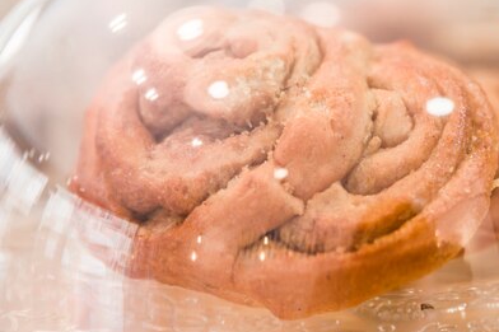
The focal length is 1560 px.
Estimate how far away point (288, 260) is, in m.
0.406
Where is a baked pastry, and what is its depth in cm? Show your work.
Position in the image: (285, 160)
Edges: (83, 138), (491, 179)
Size in pixels = sqrt((491 - 83)^2 + (179 - 138)^2) = 410 px
Physical size: about 11.0 cm
Depth = focal length * physical size / size in pixels = 1560 * 11.0 / 410 = 41.9 cm
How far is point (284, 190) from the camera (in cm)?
40.8
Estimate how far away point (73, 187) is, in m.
0.445
